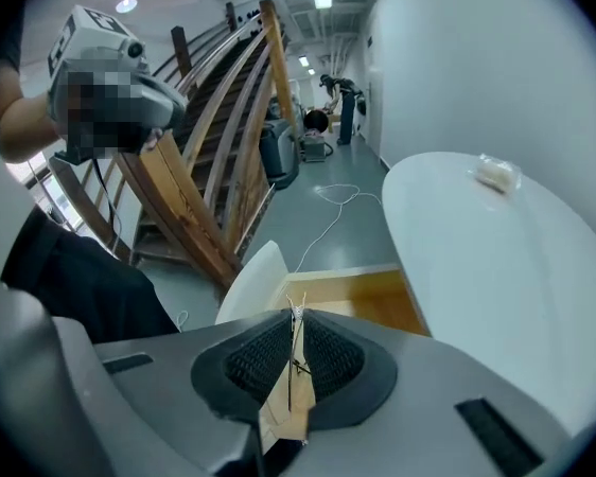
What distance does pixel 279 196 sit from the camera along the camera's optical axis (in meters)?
1.693

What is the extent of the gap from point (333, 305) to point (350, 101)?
329.4 centimetres

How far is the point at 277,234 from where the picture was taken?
129.0 centimetres

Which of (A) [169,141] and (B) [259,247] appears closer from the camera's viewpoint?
(A) [169,141]

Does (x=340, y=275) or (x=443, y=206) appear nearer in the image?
(x=443, y=206)

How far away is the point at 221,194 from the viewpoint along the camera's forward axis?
1.052 m

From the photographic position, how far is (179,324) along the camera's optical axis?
0.829 metres

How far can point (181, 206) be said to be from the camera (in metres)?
0.479

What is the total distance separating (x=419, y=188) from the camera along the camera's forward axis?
17.5 centimetres

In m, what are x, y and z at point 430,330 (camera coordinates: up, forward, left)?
(-0.057, 0.074, -0.081)

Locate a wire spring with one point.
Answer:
(288, 388)

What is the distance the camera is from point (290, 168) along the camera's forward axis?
5.805 feet

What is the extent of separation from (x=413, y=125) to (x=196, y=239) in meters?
1.716

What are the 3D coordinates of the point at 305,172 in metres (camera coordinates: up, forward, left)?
(0.887, 2.036, -0.105)

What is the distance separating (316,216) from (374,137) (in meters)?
1.934

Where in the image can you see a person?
[337, 90]

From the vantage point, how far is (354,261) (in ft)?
3.351

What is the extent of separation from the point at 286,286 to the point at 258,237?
3.531ft

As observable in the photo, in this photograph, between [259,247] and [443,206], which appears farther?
[259,247]
